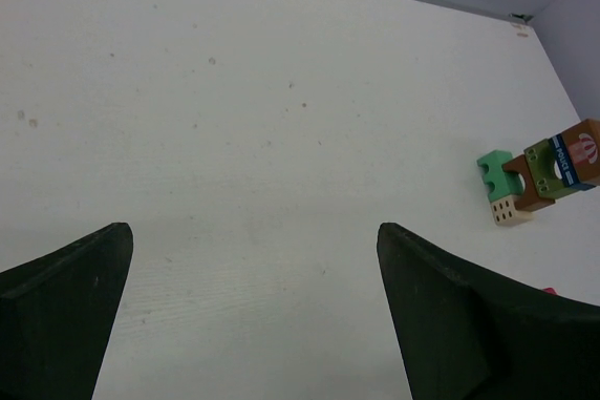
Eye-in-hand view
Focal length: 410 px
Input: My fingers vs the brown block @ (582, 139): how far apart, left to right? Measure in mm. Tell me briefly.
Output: Close to 342 millimetres to the right.
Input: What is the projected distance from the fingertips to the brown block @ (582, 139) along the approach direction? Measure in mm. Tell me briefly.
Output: Still 241 millimetres.
